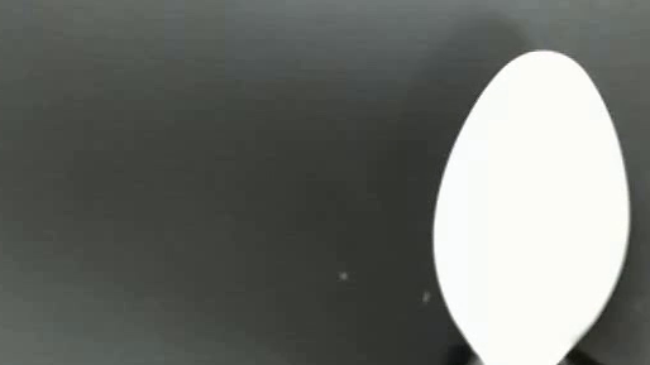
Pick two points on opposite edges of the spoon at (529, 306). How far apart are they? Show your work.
True size ≈ 2.8 cm
Opposite edges: (436, 279), (592, 325)
Size in pixels = √((592 − 436)² + (325 − 279)²) = 163 px
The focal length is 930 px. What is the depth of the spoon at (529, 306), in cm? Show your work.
Distance = focal length × true size / size in pixels = 930 × 2.8 / 163 = 16.0 cm
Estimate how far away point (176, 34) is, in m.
0.154
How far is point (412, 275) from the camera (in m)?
0.166
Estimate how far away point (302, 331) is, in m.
0.170
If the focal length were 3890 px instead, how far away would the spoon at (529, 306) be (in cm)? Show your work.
Distance = focal length × true size / size in pixels = 3890 × 2.8 / 163 = 66.8 cm
